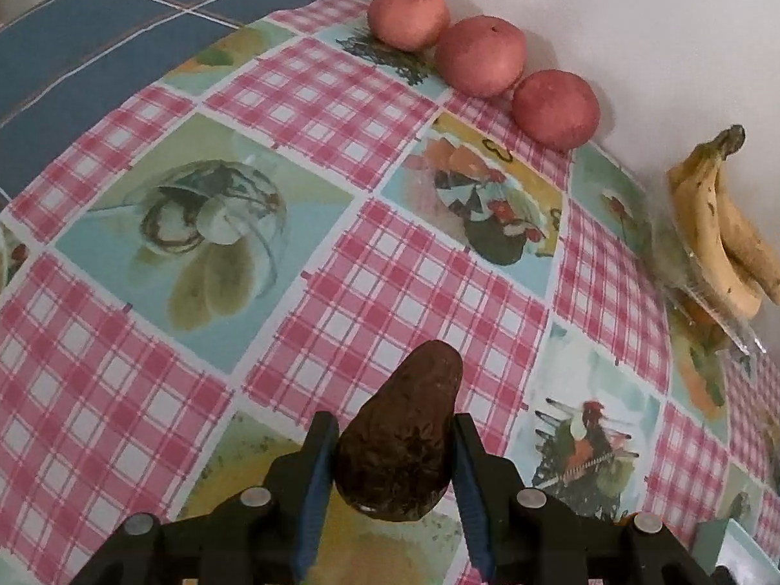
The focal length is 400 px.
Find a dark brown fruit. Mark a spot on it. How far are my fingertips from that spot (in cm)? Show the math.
Where the fingertips would meet: pixel (387, 421), depth ≈ 13.1 cm
Dark brown fruit: pixel (393, 460), depth ≈ 9.9 cm
Forward = object depth - fingertip depth = 9.9 - 13.1 = -3.2 cm
Right of the fingertips ≈ 0.2 cm
Down from the fingertips ≈ 0.2 cm
Distance = sqrt(forward^2 + right^2 + down^2) = sqrt((-3.2)^2 + 0.2^2 + 0.2^2) = 3.2 cm
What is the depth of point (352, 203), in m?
0.20
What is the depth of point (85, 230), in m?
0.15
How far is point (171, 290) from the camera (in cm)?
15.5
